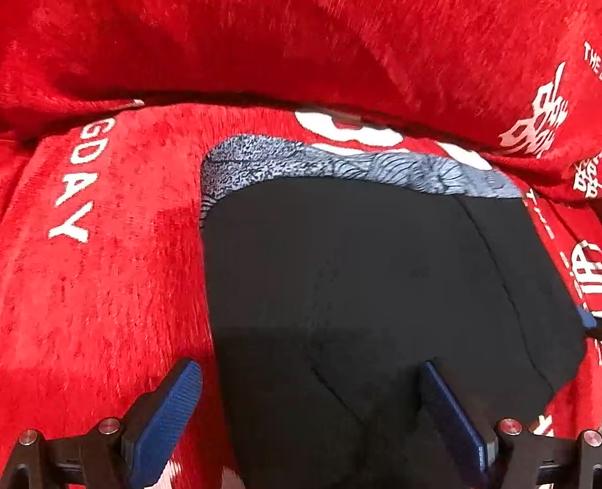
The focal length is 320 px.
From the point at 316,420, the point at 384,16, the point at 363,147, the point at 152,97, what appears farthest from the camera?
the point at 363,147

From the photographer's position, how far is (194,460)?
12.1 cm

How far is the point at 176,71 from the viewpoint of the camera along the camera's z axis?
0.228 metres

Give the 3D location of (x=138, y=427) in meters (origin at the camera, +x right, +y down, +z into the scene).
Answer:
(-0.045, 0.049, 0.067)

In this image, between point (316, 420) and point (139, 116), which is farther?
point (139, 116)

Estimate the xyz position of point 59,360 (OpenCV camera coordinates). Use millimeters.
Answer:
(-134, 59, 126)

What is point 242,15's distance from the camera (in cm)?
19.4

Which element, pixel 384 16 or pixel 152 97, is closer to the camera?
pixel 384 16

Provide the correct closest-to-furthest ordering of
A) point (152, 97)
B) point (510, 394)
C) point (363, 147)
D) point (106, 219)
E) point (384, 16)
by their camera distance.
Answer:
point (510, 394) < point (106, 219) < point (384, 16) < point (152, 97) < point (363, 147)

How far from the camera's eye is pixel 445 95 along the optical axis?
30.2cm

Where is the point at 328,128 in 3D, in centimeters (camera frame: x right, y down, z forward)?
(2.7, -11.9, 30.5)

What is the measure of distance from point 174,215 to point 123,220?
3.6 cm

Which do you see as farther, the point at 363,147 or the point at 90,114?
the point at 363,147

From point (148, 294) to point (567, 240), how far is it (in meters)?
0.705

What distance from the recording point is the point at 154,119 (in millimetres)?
238

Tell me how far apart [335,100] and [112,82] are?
8.55 inches

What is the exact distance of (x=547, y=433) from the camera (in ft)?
0.639

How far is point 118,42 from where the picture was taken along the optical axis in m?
0.183

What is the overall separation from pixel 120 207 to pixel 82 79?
0.139m

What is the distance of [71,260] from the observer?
15.9 centimetres

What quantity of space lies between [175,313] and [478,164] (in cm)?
43.0

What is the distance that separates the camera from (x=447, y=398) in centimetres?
8.1

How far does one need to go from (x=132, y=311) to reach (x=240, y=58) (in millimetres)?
214
